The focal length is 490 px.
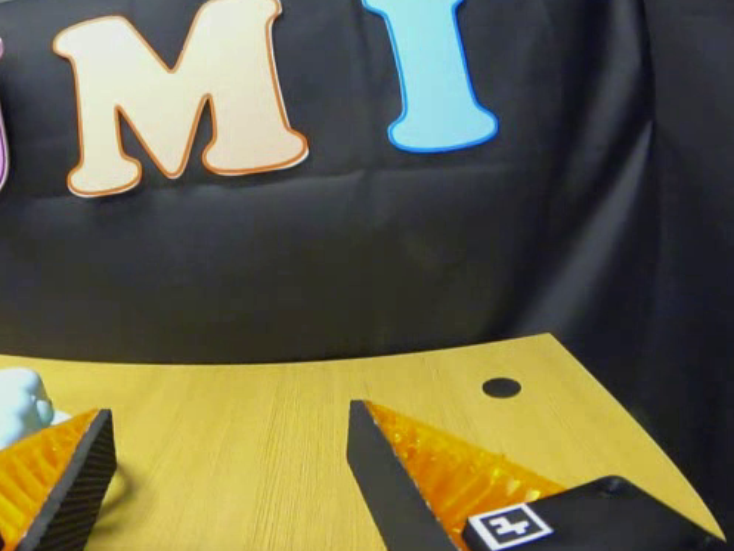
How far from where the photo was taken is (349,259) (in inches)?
27.44

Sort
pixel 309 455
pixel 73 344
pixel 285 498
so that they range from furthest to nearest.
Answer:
pixel 73 344 → pixel 309 455 → pixel 285 498

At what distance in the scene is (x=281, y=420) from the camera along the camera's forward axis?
1.969 ft

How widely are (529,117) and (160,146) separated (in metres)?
0.566

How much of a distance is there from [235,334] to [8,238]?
0.427 meters

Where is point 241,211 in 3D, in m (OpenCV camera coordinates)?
(-0.179, -0.103, 0.650)

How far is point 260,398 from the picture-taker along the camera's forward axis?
2.131 feet

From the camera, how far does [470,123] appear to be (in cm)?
65.6

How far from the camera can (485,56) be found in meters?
0.635

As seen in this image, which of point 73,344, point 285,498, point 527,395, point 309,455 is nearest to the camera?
point 285,498

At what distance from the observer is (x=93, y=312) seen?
0.680 metres

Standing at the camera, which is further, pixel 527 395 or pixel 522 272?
pixel 522 272

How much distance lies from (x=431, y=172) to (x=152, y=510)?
2.020 feet

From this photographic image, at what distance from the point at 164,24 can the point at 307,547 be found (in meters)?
0.807

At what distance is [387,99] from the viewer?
0.636 m

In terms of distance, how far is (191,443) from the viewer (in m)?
0.543

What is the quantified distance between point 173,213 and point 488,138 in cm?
48.8

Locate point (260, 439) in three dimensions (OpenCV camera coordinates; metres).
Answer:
(-0.122, 0.241, 0.560)

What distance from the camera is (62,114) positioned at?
56.7cm

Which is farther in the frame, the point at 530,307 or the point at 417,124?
the point at 530,307

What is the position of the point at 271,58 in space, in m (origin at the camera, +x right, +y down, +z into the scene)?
(-0.125, -0.357, 0.605)

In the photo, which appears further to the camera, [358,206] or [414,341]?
[414,341]

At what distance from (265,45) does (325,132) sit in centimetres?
17.6
